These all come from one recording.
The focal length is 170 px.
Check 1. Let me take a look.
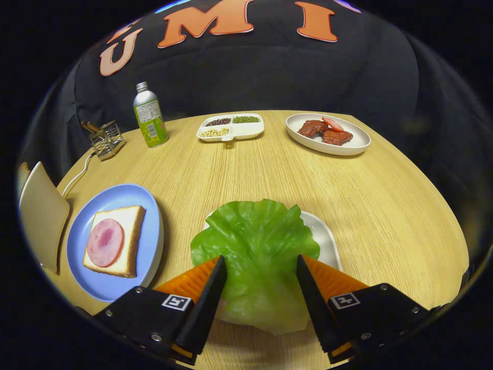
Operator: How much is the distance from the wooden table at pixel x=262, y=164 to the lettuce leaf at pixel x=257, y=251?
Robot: 19.3 centimeters
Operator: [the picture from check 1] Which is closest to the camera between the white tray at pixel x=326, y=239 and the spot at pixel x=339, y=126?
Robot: The white tray at pixel x=326, y=239
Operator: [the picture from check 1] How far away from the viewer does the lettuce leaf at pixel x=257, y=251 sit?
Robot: 13.6 centimeters
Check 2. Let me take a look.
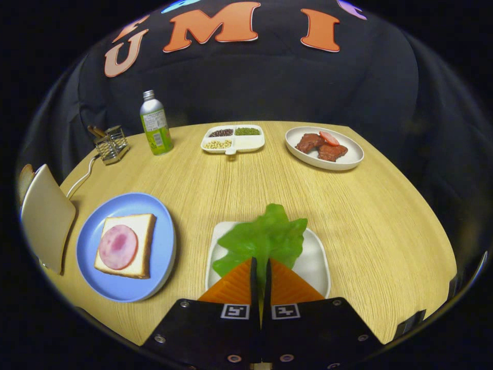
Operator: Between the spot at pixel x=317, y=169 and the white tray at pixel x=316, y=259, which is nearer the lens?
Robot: The white tray at pixel x=316, y=259
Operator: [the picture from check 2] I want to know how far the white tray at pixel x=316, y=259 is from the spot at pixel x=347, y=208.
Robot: 13.2 centimeters
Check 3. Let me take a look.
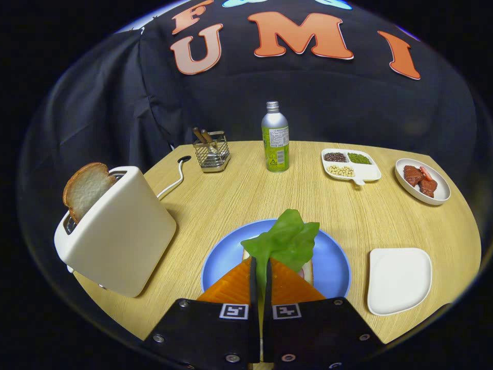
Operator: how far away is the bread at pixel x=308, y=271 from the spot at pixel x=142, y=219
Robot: 25.2 centimeters
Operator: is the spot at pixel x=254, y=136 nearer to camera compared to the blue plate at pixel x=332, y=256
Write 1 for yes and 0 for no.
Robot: 0
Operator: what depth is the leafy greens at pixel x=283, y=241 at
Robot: 15.2 centimeters
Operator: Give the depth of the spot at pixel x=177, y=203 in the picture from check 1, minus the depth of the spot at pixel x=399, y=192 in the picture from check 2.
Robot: -3.7 centimeters
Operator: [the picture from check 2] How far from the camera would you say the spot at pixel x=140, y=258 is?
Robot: 16.0 centimeters
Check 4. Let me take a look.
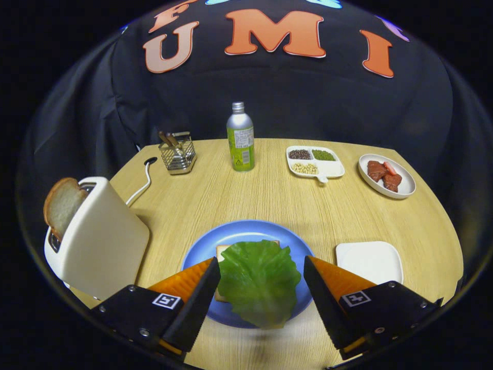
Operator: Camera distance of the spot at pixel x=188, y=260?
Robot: 22.4 centimeters
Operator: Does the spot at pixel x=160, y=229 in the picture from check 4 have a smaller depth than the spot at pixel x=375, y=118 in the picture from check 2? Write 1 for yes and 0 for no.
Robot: 1
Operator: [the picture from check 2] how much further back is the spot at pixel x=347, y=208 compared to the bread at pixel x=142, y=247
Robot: 7.4 centimeters
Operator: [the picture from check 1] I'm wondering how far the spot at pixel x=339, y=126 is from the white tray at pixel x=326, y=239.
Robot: 33.0 centimeters
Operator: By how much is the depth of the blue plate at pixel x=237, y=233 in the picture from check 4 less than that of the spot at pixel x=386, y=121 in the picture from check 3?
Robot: 15.5 centimeters
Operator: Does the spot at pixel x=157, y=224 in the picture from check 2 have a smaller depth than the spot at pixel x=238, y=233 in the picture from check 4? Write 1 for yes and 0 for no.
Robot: 1
